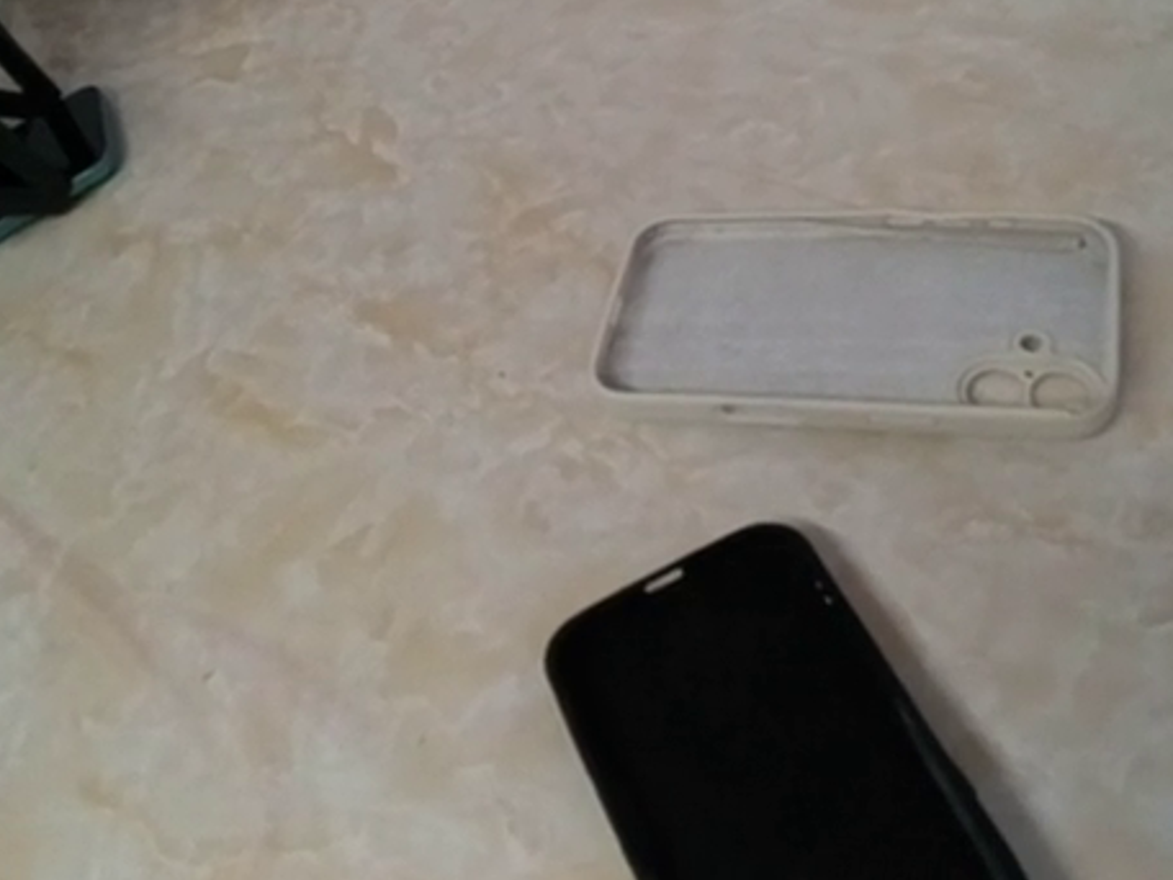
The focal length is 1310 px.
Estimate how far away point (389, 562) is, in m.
0.374
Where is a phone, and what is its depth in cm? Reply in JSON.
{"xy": [762, 762], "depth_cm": 30.0}
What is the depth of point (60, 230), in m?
0.527
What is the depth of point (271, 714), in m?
0.349
